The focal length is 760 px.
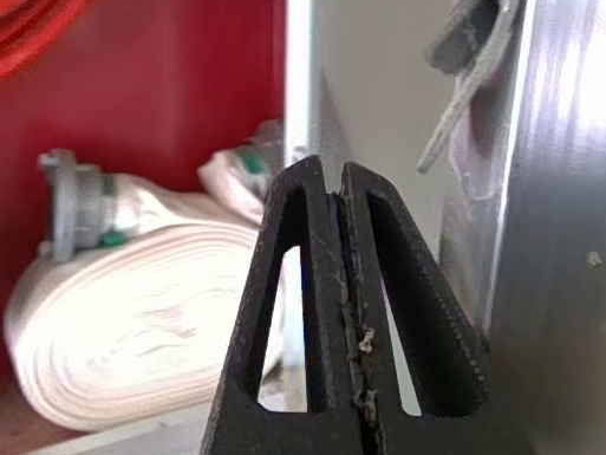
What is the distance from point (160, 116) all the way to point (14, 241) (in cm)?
20.1

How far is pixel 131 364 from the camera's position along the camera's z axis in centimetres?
76.8

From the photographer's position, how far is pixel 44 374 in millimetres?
727

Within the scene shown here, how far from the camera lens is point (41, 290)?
0.718 meters

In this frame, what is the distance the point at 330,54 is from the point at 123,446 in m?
0.427

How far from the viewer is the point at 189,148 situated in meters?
0.844

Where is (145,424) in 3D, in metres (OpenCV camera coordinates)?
(-0.158, 0.197, 0.768)

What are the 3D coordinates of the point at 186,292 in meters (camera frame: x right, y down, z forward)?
(-0.119, 0.064, 0.773)

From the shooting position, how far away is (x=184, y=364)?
0.794 metres

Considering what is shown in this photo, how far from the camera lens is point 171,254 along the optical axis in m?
0.752

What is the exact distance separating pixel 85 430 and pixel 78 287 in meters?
0.150

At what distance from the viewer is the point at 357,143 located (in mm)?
679

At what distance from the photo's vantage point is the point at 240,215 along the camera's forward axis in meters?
0.798

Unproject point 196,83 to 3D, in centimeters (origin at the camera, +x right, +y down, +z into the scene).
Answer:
(-11.5, -15.7, 82.0)

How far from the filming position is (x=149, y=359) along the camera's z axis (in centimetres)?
77.7
